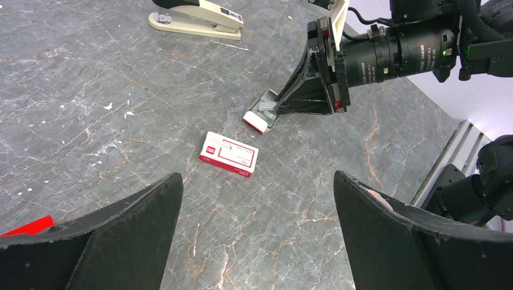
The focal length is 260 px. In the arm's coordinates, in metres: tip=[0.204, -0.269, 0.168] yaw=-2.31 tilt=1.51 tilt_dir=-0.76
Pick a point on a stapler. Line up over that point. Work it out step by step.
Stapler: at (196, 17)
Going straight down, the gripper lands at: (208, 248)
Error right in the image ≈ -0.065 m
Error up in the image ≈ 0.363 m
Image right, in the arm's axes = (cos(yaw), sin(yaw)) = (cos(-2.31), sin(-2.31)) = (-0.674, -0.739)
Image up, in the arm's axes = (-sin(yaw), cos(yaw)) = (0.739, -0.674)
Move = error right * image right + error up * image up = -0.065 * (-0.674, -0.739) + 0.363 * (0.739, -0.674) = (0.312, -0.197) m
Target = tip + move = (0.204, -0.269) + (0.312, -0.197) = (0.516, -0.466) m
Length of the move = sqrt(0.312^2 + (-0.197)^2) = 0.369 m
Already lined up (within 0.02 m)? 0.369 >= 0.02, so no
